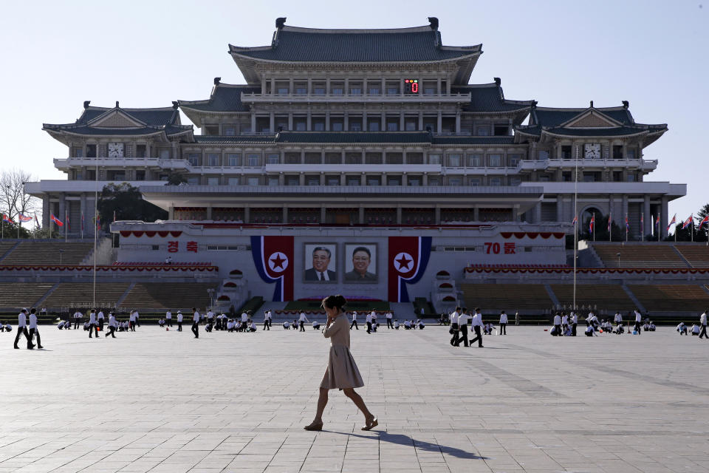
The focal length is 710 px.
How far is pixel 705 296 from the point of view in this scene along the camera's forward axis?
57.1 metres

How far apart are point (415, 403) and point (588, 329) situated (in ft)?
89.5

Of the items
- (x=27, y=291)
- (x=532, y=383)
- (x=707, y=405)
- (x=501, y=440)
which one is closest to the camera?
(x=501, y=440)

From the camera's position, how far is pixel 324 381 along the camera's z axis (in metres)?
10.5

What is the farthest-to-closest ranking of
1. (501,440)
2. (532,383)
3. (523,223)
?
(523,223) → (532,383) → (501,440)

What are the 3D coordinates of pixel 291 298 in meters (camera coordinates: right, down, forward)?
(-5.73, 5.59, 64.69)

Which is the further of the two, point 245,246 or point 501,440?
point 245,246

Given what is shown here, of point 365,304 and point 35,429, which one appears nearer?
point 35,429

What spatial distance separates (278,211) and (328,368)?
66683mm

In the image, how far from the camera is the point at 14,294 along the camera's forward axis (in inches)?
2244

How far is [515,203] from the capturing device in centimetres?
7456

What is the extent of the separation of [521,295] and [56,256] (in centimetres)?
4362

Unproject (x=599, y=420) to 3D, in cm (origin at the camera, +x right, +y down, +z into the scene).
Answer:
(383, 288, 1116)

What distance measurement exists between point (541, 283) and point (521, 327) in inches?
600

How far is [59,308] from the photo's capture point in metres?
53.0

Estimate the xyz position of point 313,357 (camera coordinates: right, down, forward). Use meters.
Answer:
(-1.35, 3.97, 23.44)

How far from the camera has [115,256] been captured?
72.3 metres

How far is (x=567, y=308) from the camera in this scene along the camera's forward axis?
179 feet

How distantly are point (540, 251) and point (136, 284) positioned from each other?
37.2 meters

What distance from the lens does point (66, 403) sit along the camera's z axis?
12773mm

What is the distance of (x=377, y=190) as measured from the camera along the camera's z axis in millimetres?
73250

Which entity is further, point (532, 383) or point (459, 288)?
point (459, 288)

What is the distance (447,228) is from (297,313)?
63.3 ft
